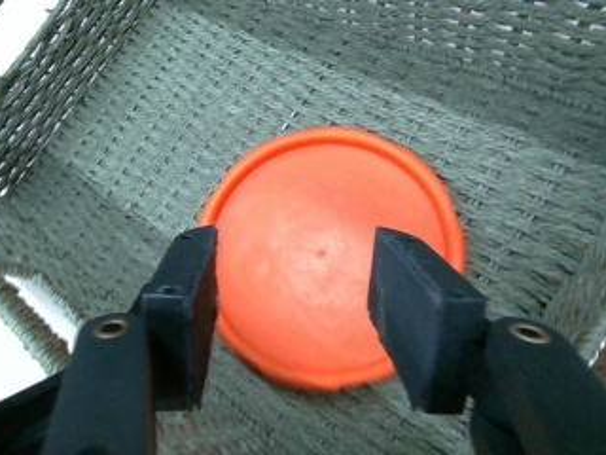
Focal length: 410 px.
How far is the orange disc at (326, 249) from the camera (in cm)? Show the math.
Physical size ≈ 14.7 cm
Endpoints: (248, 361), (399, 146)
Size in the image = √((399 − 248)² + (361 − 146)²) = 263 px
Depth = focal length × physical size / size in the image = 410 × 14.7 / 263 = 22.9 cm
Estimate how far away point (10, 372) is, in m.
0.32
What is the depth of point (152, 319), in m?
0.07
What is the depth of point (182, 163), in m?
0.31
